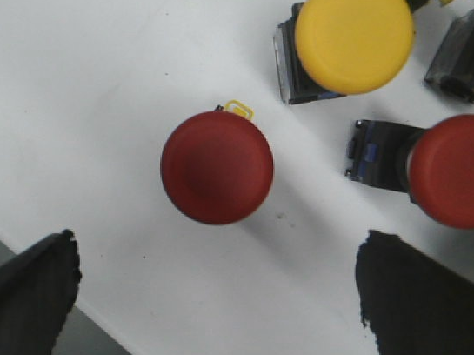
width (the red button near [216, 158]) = 37 millimetres
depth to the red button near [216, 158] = 140 millimetres
